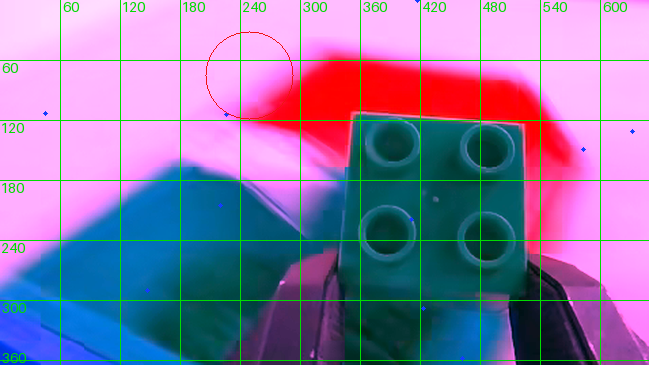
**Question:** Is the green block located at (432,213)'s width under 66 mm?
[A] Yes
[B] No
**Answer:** A

